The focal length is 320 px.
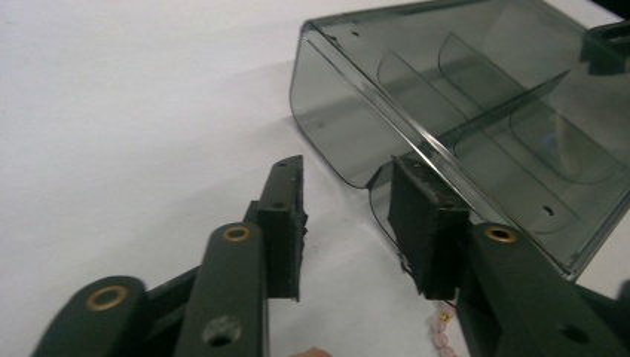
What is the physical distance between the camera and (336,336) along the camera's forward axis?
109mm

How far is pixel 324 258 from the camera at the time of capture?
12.4 cm

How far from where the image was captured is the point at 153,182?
0.415 feet

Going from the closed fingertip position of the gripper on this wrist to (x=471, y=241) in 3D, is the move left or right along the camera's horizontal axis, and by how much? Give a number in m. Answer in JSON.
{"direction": "right", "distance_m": 0.023}

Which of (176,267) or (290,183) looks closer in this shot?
(290,183)

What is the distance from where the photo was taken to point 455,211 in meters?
0.072

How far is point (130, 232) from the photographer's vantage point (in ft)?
0.372

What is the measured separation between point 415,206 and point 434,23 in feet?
0.475

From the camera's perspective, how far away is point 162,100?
6.00 inches

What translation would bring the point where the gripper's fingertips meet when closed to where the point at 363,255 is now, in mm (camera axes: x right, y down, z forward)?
(9, 29, 17)

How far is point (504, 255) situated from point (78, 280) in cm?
12.0

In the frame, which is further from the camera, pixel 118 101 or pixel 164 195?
pixel 118 101

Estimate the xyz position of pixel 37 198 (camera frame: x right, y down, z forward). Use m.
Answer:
(-0.098, 0.007, 0.113)

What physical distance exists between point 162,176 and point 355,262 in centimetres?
8.4

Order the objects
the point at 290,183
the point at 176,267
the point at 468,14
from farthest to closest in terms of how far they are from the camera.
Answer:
the point at 468,14, the point at 176,267, the point at 290,183

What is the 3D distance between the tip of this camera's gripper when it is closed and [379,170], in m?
0.021

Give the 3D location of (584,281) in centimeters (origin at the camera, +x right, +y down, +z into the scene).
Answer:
(12.3, 4.7, 14.7)

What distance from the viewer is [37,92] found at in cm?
13.8

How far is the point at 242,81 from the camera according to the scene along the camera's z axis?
0.568 feet

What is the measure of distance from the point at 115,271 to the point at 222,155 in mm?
60

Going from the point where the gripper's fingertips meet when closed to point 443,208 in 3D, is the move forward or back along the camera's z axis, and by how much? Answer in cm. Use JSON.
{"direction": "back", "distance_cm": 4.0}

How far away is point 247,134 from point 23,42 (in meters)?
0.117

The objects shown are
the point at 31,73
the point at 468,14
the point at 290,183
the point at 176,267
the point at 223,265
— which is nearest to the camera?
the point at 223,265

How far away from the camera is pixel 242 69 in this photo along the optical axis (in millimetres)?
179

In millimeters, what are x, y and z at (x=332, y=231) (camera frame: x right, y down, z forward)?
(7, 21, 132)

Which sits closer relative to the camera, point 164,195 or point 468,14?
point 164,195

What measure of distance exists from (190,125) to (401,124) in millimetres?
94
